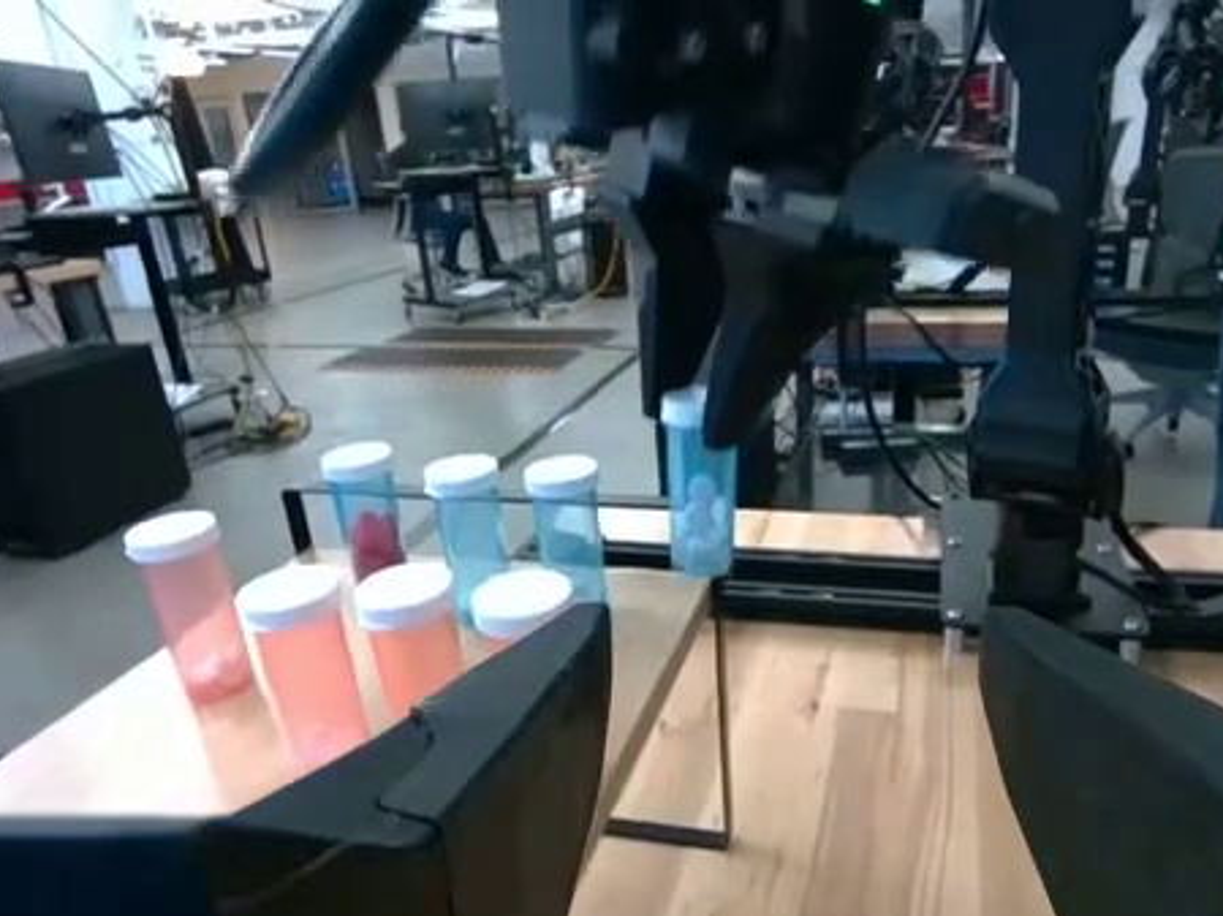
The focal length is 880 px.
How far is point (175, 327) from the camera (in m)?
3.928
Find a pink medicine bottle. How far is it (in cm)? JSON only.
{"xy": [169, 542], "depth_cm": 28.4}
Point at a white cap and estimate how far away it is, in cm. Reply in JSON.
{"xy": [398, 596], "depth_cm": 23.9}
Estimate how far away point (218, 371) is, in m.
4.177
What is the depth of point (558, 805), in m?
0.081
